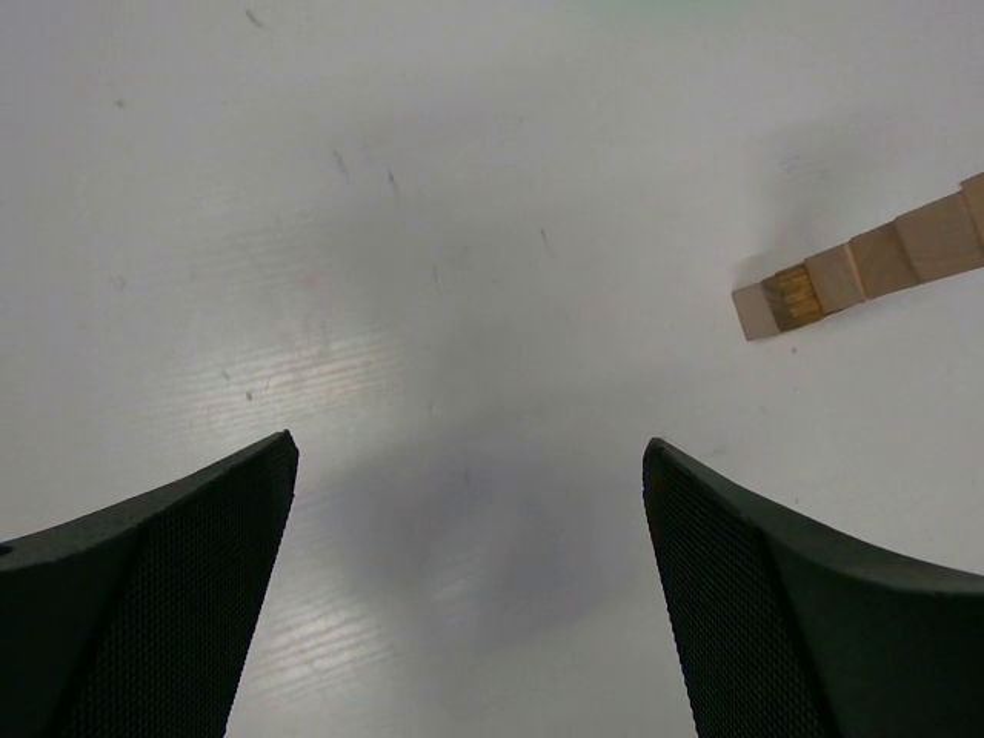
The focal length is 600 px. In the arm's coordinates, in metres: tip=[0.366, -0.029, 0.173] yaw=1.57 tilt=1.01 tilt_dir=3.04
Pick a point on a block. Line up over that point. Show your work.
Block: at (941, 239)
Spot straight below the gripper: (426, 443)
Offset right in the picture ≈ 0.191 m
Offset up in the picture ≈ 0.082 m
Picture right, in the arm's axes = (cos(yaw), sin(yaw)) = (cos(1.57), sin(1.57)) = (0.001, 1.000)
Picture up, in the arm's axes = (-sin(yaw), cos(yaw)) = (-1.000, 0.001)
Move = offset right × picture right + offset up × picture up = 0.191 × (0.001, 1.000) + 0.082 × (-1.000, 0.001) = (-0.082, 0.191) m
New position = tip + move = (0.366, -0.029) + (-0.082, 0.191) = (0.284, 0.162) m
Distance to move = √((-0.082)² + 0.191²) = 0.208 m
Lined up to begin with (within 0.02 m)? 0.208 ≥ 0.02, so no
